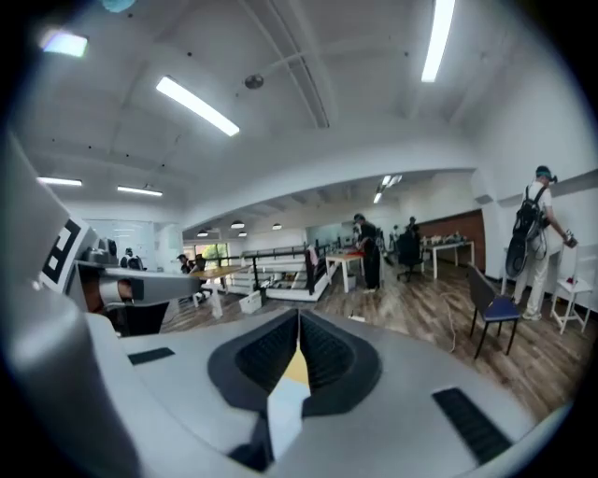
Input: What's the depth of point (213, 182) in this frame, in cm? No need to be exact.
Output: 368 cm.
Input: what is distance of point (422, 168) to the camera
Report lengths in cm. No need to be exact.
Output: 186 cm.
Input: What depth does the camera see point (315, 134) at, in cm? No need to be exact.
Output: 254 cm.
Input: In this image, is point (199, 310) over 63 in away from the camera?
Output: Yes.
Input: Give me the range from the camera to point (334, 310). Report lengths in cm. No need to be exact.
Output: 216 cm.
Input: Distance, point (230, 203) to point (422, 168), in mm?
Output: 4304 mm.
